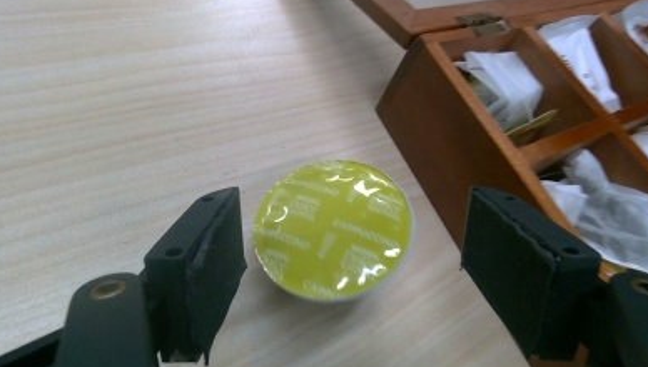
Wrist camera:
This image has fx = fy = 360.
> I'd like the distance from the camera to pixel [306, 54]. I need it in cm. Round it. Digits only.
20
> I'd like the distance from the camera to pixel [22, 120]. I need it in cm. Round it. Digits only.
14
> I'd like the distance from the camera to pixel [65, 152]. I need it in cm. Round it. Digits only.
14
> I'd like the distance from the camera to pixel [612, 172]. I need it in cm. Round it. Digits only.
16
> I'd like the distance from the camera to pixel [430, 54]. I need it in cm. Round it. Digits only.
15
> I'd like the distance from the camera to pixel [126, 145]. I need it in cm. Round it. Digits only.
15
